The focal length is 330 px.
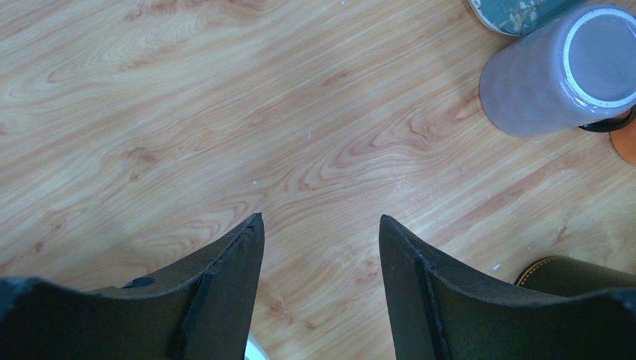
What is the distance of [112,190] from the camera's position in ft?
0.903

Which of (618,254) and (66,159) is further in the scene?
(618,254)

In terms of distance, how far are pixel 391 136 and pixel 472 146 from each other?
8.0 centimetres

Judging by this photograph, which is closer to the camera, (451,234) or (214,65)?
(214,65)

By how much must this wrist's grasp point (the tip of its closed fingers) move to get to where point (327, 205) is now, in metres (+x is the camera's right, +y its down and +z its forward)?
(0.005, 0.003, 0.145)

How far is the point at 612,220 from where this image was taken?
0.323 meters

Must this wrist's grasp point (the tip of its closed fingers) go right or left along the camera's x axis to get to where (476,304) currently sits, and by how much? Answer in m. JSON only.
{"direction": "right", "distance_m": 0.028}

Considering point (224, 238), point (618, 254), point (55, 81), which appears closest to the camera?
point (224, 238)

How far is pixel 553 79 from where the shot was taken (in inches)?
9.19

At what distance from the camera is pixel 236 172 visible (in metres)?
0.286

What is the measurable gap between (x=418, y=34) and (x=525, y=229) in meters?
0.214

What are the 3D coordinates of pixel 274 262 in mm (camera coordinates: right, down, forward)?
(-44, 71, 290)

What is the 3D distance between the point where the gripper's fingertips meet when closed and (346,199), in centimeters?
14.8

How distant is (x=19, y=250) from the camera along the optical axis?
0.879ft

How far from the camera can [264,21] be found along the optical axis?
287 mm

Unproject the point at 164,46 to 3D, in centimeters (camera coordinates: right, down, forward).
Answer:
(-13.8, -11.9, 27.9)

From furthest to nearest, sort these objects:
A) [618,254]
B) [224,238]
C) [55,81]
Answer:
1. [618,254]
2. [55,81]
3. [224,238]

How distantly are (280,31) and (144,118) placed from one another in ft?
0.462

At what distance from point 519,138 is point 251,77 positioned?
260 millimetres

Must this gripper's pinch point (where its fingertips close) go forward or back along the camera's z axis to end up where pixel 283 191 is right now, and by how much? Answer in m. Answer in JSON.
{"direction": "forward", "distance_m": 0.141}

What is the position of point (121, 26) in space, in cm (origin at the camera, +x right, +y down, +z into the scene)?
(-17.3, -13.4, 27.5)

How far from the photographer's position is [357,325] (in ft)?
0.975

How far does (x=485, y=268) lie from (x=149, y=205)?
1.029 ft

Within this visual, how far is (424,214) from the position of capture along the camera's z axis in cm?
30.3

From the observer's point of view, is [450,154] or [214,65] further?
[450,154]

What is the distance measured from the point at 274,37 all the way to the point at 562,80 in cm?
23.0

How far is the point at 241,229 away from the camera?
11.8cm
